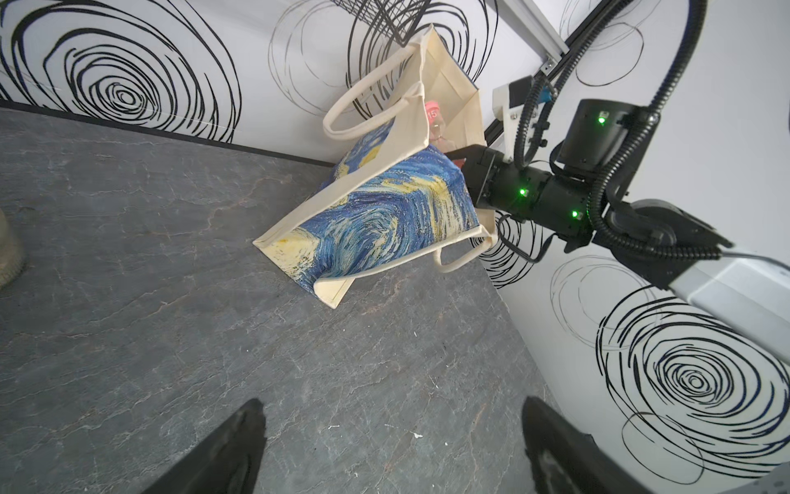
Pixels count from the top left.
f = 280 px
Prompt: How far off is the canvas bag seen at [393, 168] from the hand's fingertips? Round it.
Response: 9 inches

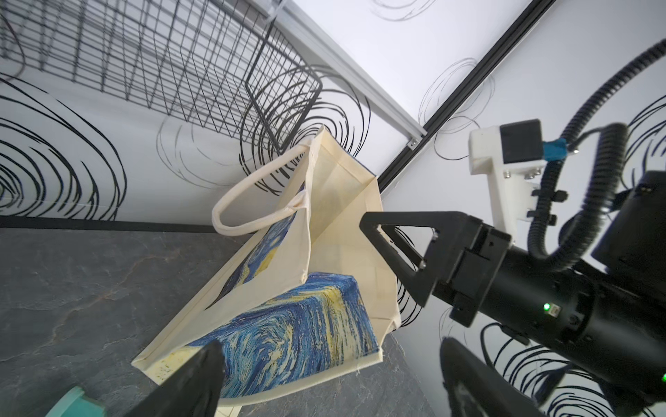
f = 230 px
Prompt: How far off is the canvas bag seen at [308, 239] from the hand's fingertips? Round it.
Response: 5 inches

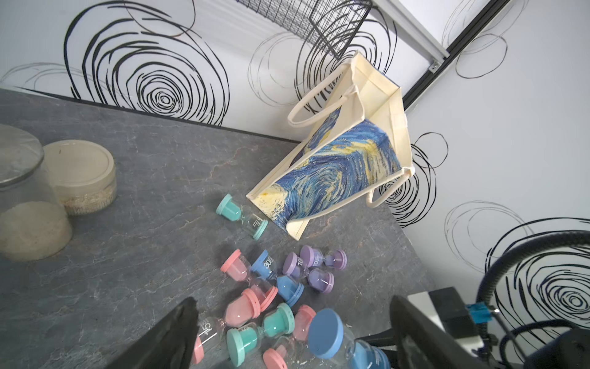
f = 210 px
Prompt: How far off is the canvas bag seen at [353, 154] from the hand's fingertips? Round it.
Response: 13 inches

